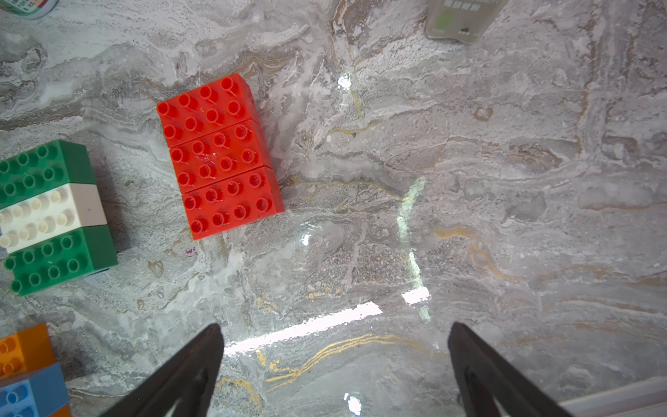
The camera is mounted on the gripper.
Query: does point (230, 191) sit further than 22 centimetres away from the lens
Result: No
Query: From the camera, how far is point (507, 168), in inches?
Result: About 7.4 inches
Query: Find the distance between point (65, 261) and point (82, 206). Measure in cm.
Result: About 3.9 centimetres
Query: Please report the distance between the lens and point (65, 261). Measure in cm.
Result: About 17.2 centimetres
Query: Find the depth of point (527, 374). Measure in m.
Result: About 0.186 metres
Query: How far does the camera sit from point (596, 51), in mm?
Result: About 183 millimetres
